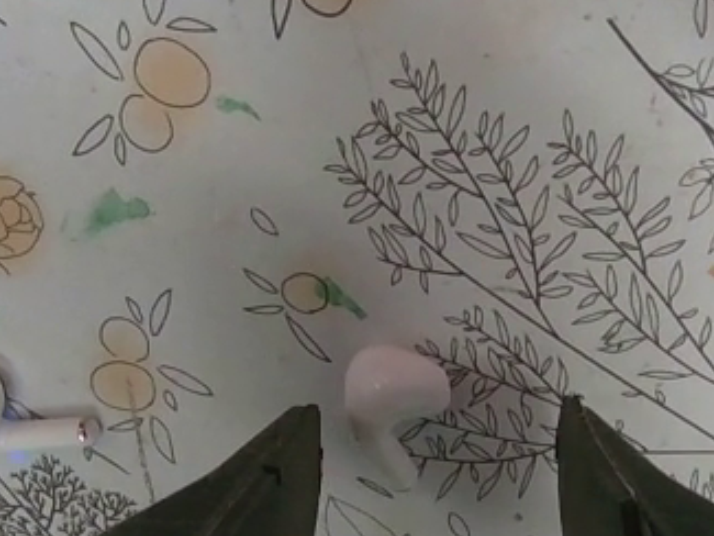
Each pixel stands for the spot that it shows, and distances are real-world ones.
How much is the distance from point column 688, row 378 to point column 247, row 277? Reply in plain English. ~8.2 centimeters
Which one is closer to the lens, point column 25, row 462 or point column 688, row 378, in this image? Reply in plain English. Looks like point column 688, row 378.
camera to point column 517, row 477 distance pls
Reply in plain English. It's roughly 16.4 centimeters from the lens.
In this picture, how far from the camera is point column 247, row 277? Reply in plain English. Its depth is about 15.8 centimeters.
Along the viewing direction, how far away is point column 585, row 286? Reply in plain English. 14.8 centimeters from the camera.
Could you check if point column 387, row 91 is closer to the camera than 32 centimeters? yes
